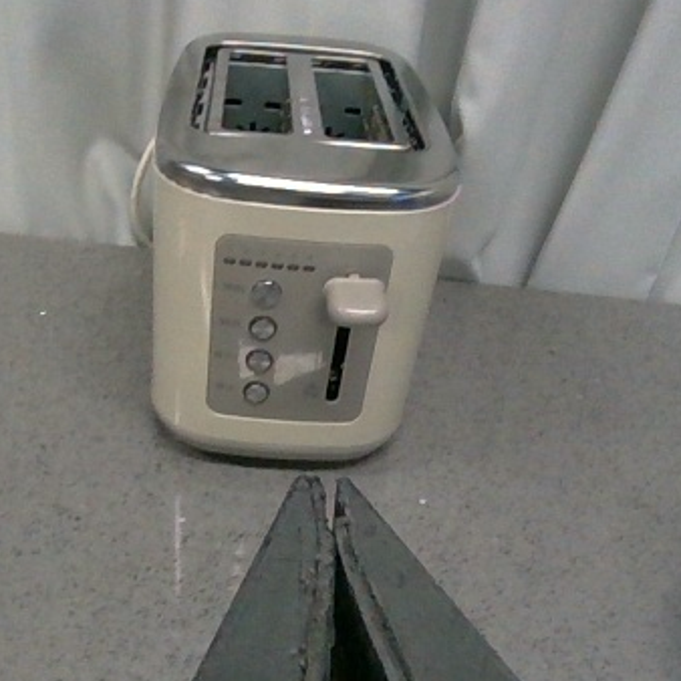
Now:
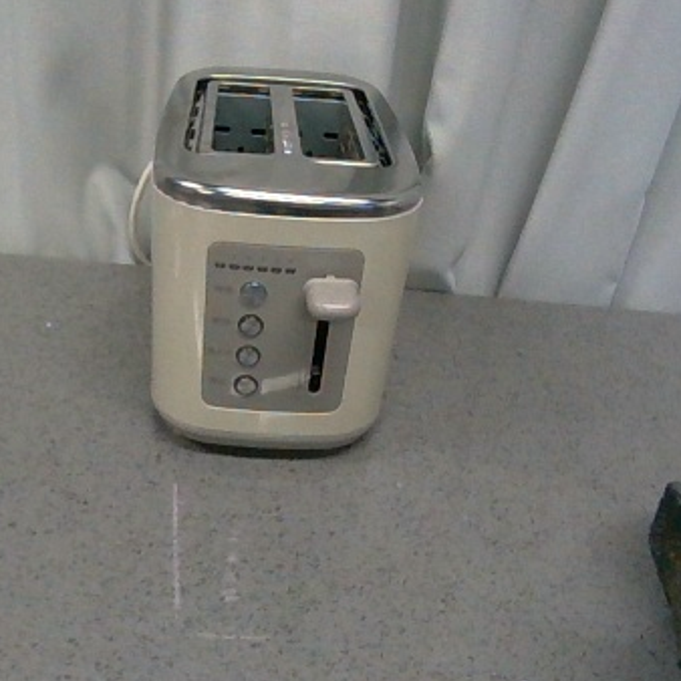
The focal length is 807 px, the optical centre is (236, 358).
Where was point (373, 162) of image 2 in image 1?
[403, 144]
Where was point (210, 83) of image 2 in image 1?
[220, 51]
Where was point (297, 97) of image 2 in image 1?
[316, 68]
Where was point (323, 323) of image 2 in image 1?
[344, 328]
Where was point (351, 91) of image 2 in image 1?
[377, 62]
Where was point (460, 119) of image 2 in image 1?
[495, 95]
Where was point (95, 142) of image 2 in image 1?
[95, 114]
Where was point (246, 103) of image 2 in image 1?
[260, 74]
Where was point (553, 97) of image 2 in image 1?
[596, 71]
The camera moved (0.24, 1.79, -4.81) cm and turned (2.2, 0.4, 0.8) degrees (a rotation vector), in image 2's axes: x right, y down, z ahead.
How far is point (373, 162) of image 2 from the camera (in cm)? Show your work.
In image 1: (403, 144)
Lens distortion: small
With the camera's turn undone = (403, 144) rotated by (-2.2, -0.4, -0.8) degrees = (393, 175)
Parallax in x = 393 − 373 = 20 px
Pixels from centre = 393 − 236 = 157 px
Depth = (focal length × move right − pixels from centre × move ahead) / parallax = (807 × 0.24 − 157 × (-4.81)) / 20 = (193.68 − (-755.17)) / 20 = 948.85 / 20 = 47.4 cm
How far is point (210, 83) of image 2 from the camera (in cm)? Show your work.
In image 1: (220, 51)
Lens distortion: small
With the camera's turn undone = (220, 51) rotated by (-2.2, -0.4, -0.8) degrees = (211, 86)
Parallax in y = 86 − 83 = 3 px, too small to triangulate
Depth ≈ 56.9 cm
